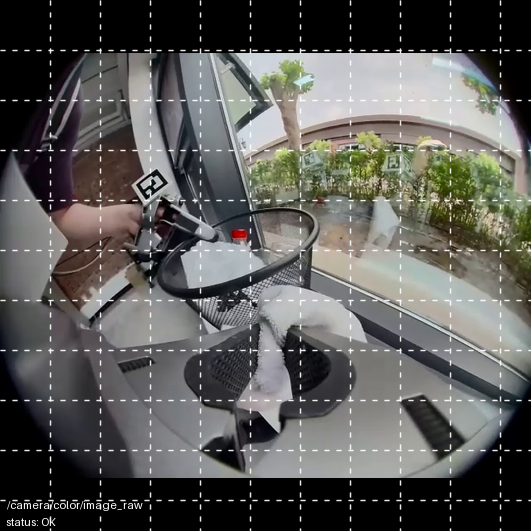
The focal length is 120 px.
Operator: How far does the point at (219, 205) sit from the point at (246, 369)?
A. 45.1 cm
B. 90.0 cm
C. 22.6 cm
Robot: A. 45.1 cm
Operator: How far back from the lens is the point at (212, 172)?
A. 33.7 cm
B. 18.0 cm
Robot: A. 33.7 cm
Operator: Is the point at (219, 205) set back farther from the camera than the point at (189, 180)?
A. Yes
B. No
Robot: B. No
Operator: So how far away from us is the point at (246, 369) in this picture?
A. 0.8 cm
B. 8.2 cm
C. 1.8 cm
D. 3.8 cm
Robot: B. 8.2 cm
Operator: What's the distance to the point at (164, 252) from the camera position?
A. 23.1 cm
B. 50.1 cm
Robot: A. 23.1 cm
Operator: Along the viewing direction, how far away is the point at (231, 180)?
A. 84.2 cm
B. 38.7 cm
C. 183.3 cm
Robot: B. 38.7 cm
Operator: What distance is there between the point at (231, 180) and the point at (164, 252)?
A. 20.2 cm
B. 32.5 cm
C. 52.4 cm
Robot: B. 32.5 cm
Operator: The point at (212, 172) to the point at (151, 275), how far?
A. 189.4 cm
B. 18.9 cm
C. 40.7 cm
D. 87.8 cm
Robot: A. 189.4 cm
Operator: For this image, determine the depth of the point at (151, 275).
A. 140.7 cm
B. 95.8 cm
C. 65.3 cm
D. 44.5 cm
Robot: A. 140.7 cm
